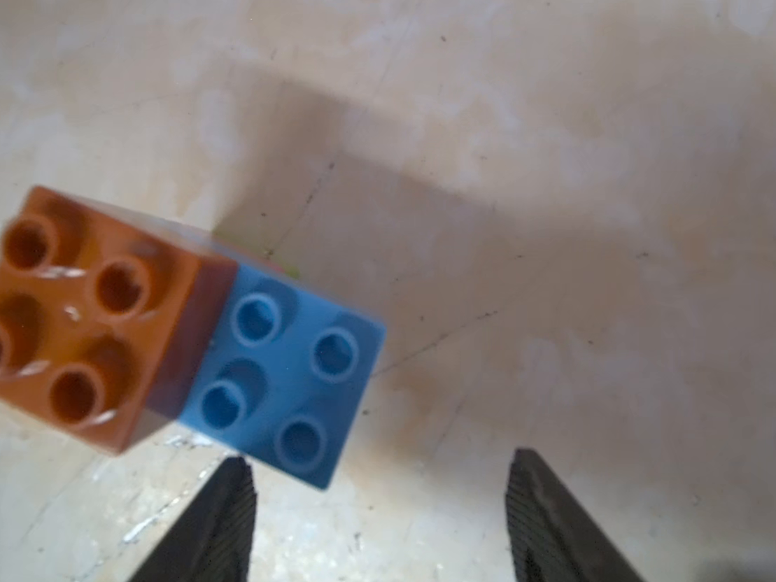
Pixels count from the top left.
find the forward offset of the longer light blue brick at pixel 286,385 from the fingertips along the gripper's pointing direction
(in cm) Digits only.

0.6

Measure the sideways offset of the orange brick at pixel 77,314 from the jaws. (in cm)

4.8 left

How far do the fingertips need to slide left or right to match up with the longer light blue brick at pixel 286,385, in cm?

1.7 left

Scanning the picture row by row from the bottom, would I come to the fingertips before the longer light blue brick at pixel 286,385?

yes

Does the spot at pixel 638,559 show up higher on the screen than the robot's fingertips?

no

